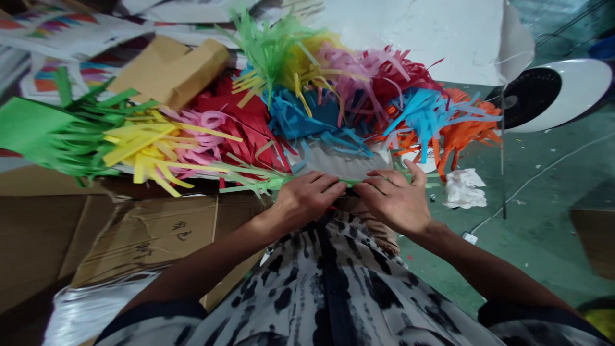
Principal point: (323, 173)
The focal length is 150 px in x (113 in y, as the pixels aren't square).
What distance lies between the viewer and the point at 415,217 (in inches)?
8.31

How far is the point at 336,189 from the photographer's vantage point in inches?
8.98

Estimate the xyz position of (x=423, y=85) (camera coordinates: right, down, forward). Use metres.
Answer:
(0.169, -0.197, 0.254)

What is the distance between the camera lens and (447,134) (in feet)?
0.927

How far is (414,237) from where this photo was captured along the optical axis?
8.64 inches

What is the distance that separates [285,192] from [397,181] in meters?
0.167

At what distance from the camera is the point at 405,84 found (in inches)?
9.87

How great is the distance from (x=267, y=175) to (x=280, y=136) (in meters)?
0.109

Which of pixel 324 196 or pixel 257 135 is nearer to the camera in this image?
pixel 324 196

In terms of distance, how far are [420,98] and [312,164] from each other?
0.818 ft

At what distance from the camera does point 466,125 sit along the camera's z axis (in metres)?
0.260

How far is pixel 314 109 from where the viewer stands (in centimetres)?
28.2

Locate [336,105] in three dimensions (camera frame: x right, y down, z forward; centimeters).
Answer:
(2.4, -17.1, 28.4)

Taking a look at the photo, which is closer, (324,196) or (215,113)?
(324,196)

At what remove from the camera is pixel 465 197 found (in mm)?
256

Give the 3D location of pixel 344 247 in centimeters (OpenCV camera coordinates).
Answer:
(5.3, 23.5, 36.7)

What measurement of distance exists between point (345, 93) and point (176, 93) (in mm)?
278

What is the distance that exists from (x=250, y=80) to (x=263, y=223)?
0.335 m

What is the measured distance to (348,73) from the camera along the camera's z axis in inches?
9.69

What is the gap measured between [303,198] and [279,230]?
7.5 centimetres
